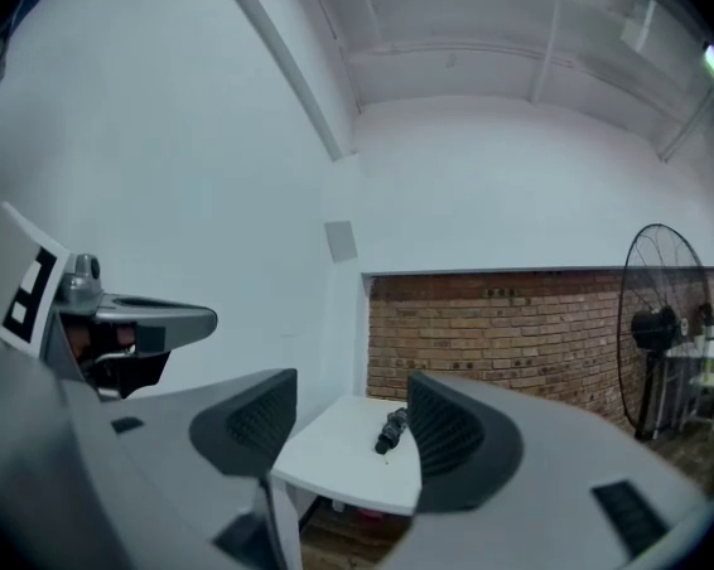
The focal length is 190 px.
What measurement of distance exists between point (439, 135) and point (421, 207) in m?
0.707

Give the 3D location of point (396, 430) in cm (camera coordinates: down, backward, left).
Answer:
(44.5, -49.9, -12.3)

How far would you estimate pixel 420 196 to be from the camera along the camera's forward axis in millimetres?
1089

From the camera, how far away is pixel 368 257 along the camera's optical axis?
109.8cm

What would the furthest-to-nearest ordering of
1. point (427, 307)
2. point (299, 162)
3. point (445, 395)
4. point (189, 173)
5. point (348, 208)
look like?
point (427, 307), point (348, 208), point (299, 162), point (189, 173), point (445, 395)

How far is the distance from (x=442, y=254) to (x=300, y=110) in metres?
1.053

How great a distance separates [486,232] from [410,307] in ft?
2.028

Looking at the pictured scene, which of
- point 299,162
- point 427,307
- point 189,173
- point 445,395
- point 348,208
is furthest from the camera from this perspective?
point 427,307

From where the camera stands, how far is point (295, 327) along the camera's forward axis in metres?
0.722

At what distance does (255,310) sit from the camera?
1.715 ft

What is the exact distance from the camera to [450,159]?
1087 mm

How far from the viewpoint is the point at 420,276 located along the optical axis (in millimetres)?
1149

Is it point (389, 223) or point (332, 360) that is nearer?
point (332, 360)

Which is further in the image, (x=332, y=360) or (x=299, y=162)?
(x=332, y=360)

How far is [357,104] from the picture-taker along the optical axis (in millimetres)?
1390

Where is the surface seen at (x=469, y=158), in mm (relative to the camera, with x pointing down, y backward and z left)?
(-865, -1053, -787)

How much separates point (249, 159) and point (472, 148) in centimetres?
143.6

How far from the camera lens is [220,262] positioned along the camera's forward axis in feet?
1.328

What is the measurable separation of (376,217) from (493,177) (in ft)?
2.740

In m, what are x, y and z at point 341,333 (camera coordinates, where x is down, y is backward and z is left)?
(0.257, -0.986, 0.082)

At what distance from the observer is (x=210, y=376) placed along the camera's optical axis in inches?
13.86

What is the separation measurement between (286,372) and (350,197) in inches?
40.44

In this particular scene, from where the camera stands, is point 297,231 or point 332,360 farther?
point 332,360
